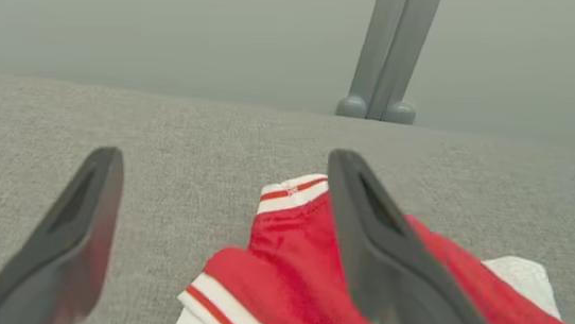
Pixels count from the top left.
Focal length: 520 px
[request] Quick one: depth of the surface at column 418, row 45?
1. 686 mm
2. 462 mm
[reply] 1
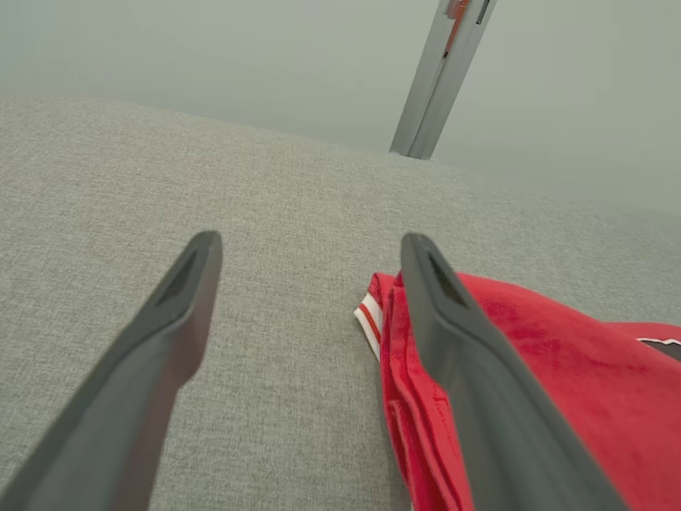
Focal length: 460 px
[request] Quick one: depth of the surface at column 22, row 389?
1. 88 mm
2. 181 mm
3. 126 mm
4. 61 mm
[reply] 2
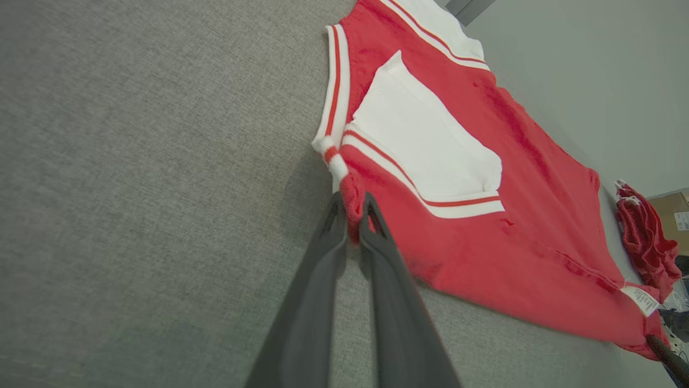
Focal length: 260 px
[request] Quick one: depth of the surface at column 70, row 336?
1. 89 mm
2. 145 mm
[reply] 1
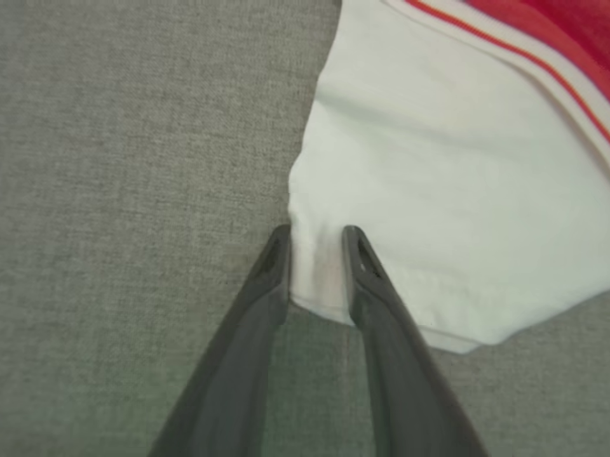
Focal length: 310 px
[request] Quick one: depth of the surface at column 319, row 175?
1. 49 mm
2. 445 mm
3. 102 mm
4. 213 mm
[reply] 3
